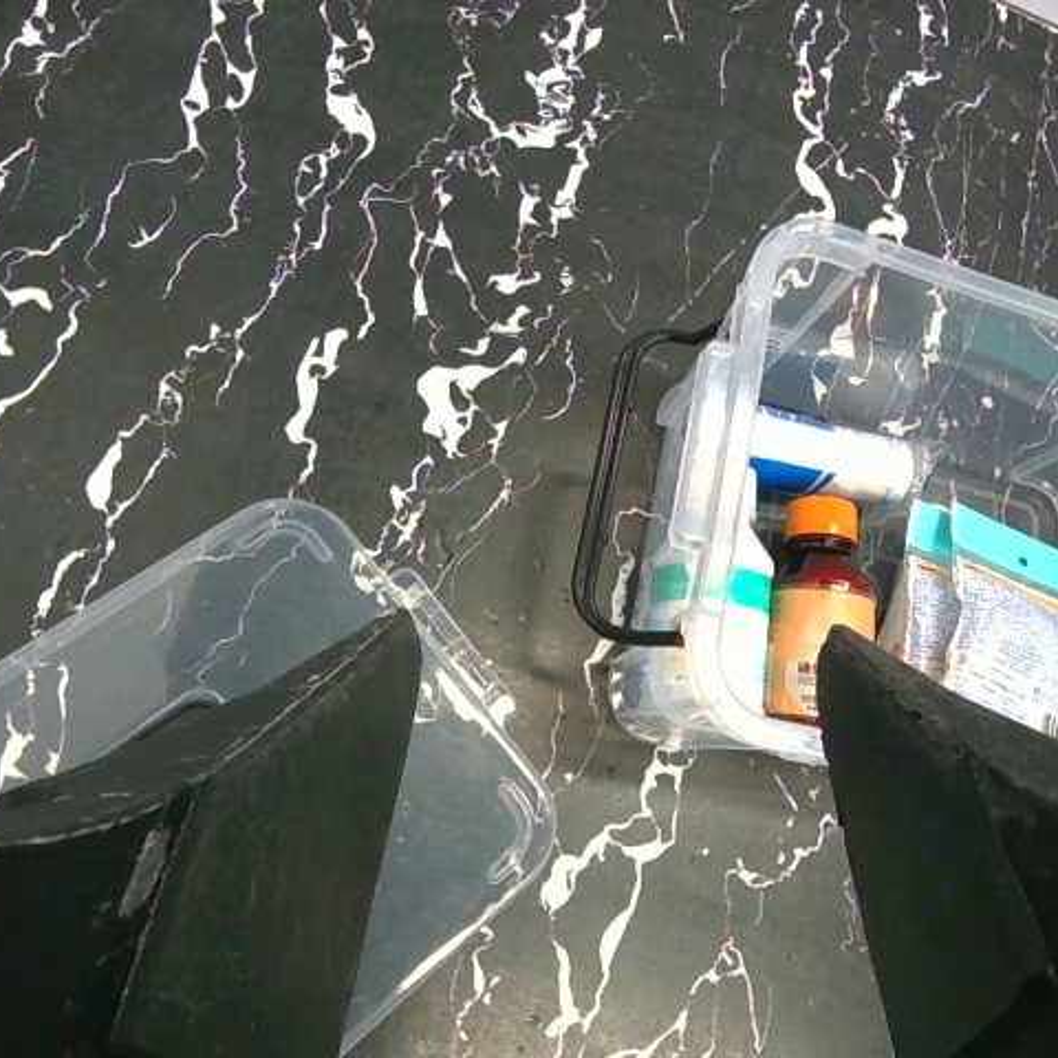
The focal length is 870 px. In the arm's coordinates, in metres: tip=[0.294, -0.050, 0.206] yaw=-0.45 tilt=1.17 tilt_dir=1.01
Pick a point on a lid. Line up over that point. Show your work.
Lid: pixel (274, 585)
Spot straight below the gripper: (488, 722)
Gap right in the picture ≈ -0.082 m
Gap up in the picture ≈ 0.047 m
Picture right, in the arm's axes = (cos(yaw), sin(yaw)) = (cos(-0.45), sin(-0.45)) = (0.900, -0.435)
Picture up, in the arm's axes = (-sin(yaw), cos(yaw)) = (0.435, 0.900)
Move = gap right × picture right + gap up × picture up = -0.082 × (0.900, -0.435) + 0.047 × (0.435, 0.900) = (-0.053, 0.078) m
Target = tip + move = (0.294, -0.050) + (-0.053, 0.078) = (0.241, 0.028) m
Distance to move = √((-0.053)² + 0.078²) = 0.094 m
Lined up to begin with (within 0.02 m)? 0.094 ≥ 0.02, so no
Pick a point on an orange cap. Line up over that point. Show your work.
Orange cap: pixel (812, 516)
Spot straight below the gripper: (488, 722)
Gap right in the picture ≈ 0.121 m
Gap up in the picture ≈ 0.082 m
Picture right, in the arm's axes = (cos(yaw), sin(yaw)) = (cos(-0.45), sin(-0.45)) = (0.900, -0.435)
Picture up, in the arm's axes = (-sin(yaw), cos(yaw)) = (0.435, 0.900)
Move = gap right × picture right + gap up × picture up = 0.121 × (0.900, -0.435) + 0.082 × (0.435, 0.900) = (0.145, 0.021) m
Target = tip + move = (0.294, -0.050) + (0.145, 0.021) = (0.439, -0.029) m
Distance to move = √(0.145² + 0.021²) = 0.147 m
Lined up to begin with (within 0.02 m)? 0.147 ≥ 0.02, so no
